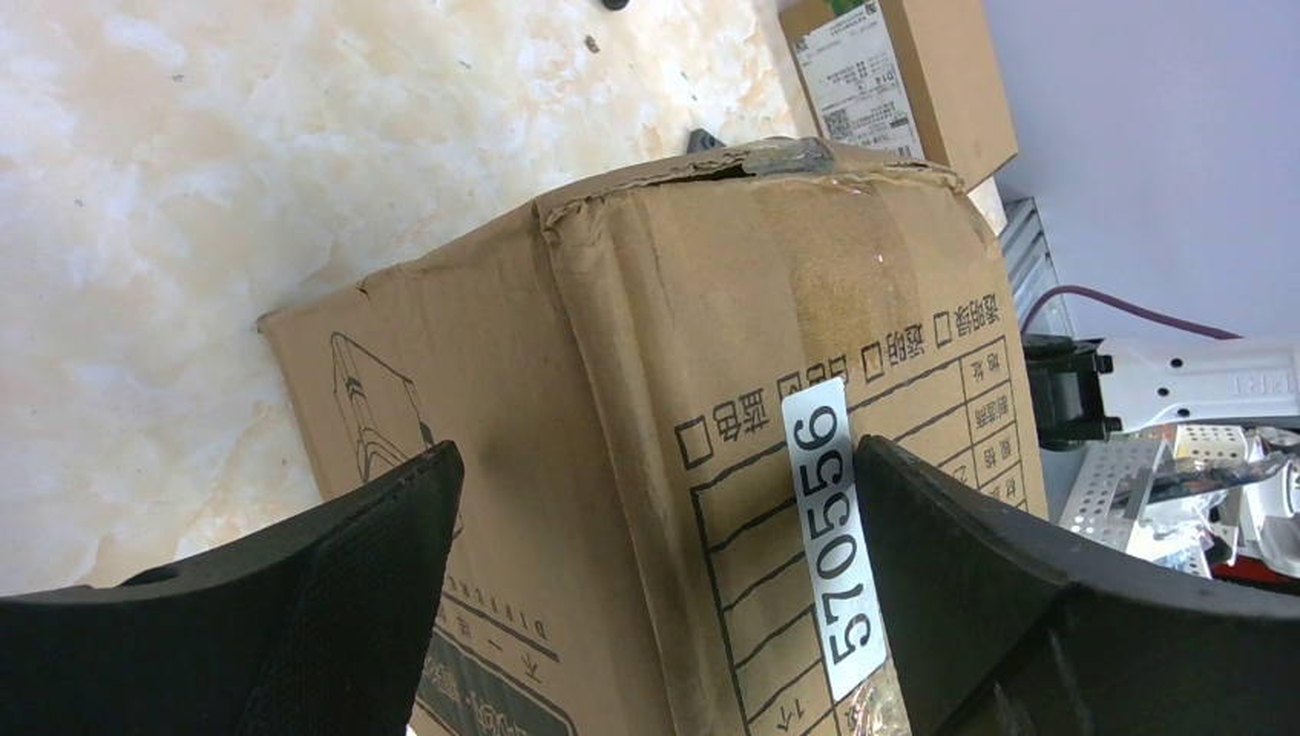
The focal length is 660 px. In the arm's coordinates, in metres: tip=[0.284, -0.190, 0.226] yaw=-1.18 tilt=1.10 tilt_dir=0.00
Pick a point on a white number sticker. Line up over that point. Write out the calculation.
White number sticker: pixel (814, 413)
Where the gripper would land: (661, 453)
Gap right in the image ≈ 0.019 m
Gap up in the image ≈ 0.009 m
Image right, in the arm's axes = (cos(yaw), sin(yaw)) = (cos(-1.18), sin(-1.18)) = (0.381, -0.925)
Image up, in the arm's axes = (-sin(yaw), cos(yaw)) = (0.925, 0.381)
Move = gap right × image right + gap up × image up = 0.019 × (0.381, -0.925) + 0.009 × (0.925, 0.381) = (0.016, -0.014) m
New position = tip + move = (0.284, -0.190) + (0.016, -0.014) = (0.300, -0.204) m
Distance to move = √(0.016² + (-0.014)²) = 0.021 m
Lined up before the move (within 0.02 m)? 0.021 ≥ 0.02, so no
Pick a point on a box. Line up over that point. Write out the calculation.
Box: pixel (896, 62)
Where the gripper would land: (661, 453)
Gap right in the image ≈ 0.305 m
Gap up in the image ≈ 0.263 m
Image right, in the arm's axes = (cos(yaw), sin(yaw)) = (cos(-1.18), sin(-1.18)) = (0.381, -0.925)
Image up, in the arm's axes = (-sin(yaw), cos(yaw)) = (0.925, 0.381)
Move = gap right × image right + gap up × image up = 0.305 × (0.381, -0.925) + 0.263 × (0.925, 0.381) = (0.359, -0.182) m
New position = tip + move = (0.284, -0.190) + (0.359, -0.182) = (0.643, -0.372) m
Distance to move = √(0.359² + (-0.182)²) = 0.402 m
Lined up before the move (within 0.02 m)? 0.402 ≥ 0.02, so no
